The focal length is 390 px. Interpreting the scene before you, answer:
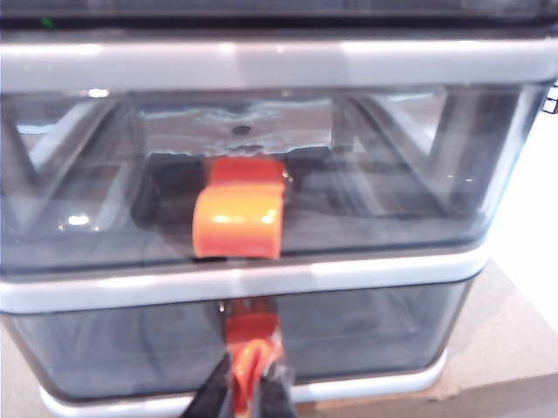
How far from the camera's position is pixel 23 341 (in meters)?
0.138

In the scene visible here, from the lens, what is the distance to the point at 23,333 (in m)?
0.136

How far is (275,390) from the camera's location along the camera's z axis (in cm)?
8.2

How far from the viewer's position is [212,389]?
0.268 feet
